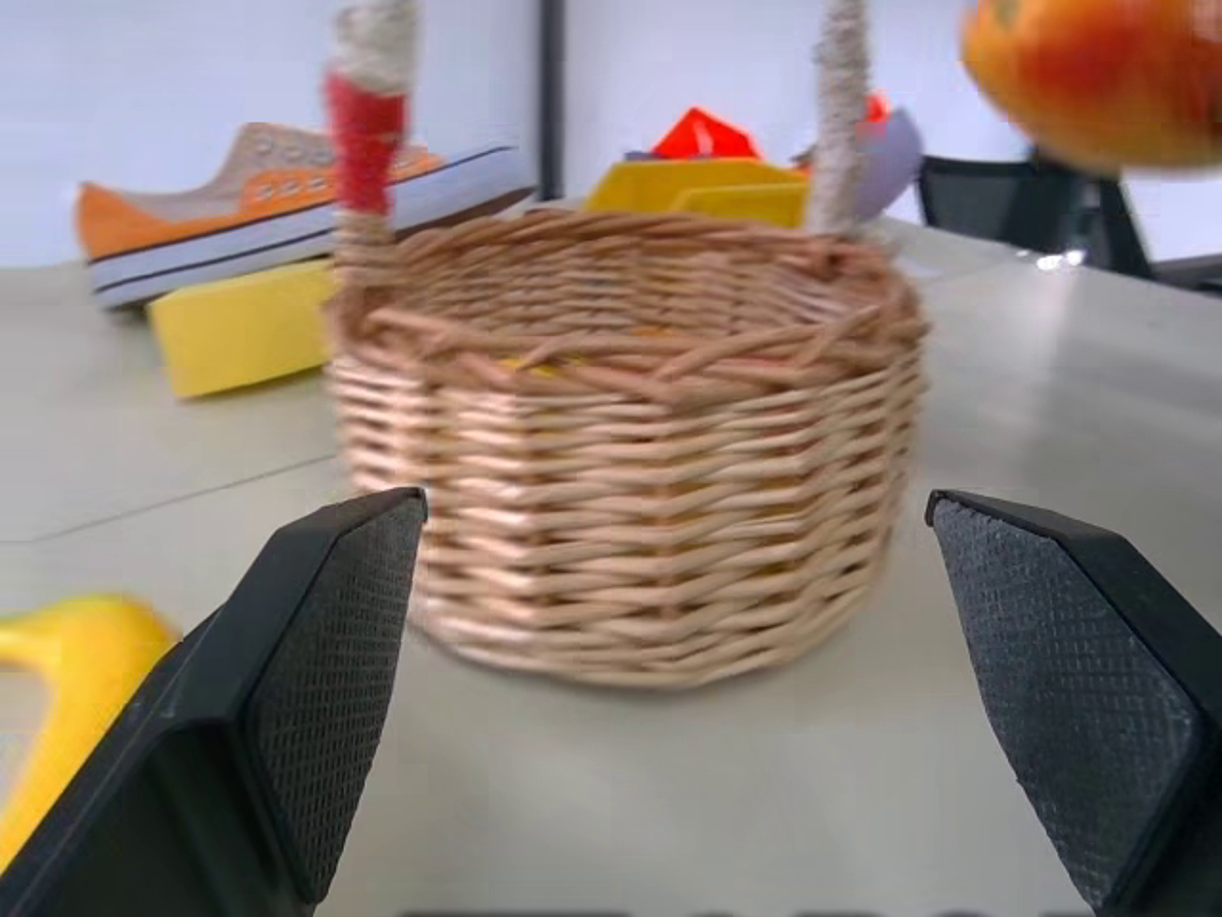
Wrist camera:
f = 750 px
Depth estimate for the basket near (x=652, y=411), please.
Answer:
Looks like 17.9 centimeters.
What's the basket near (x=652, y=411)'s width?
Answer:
The basket near (x=652, y=411): about 17.1 centimeters.
